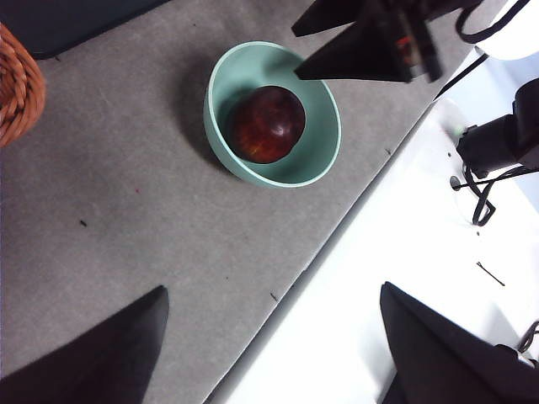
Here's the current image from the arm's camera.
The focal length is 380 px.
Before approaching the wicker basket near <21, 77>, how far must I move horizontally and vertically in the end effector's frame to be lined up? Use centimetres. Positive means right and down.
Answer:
(-13.9, -6.2)
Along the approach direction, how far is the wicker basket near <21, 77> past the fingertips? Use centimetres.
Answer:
11.4
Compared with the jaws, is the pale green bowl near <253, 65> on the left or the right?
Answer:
left
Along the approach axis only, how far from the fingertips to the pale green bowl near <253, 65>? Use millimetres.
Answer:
243
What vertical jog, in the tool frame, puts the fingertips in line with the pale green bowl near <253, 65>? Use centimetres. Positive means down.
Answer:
-6.6
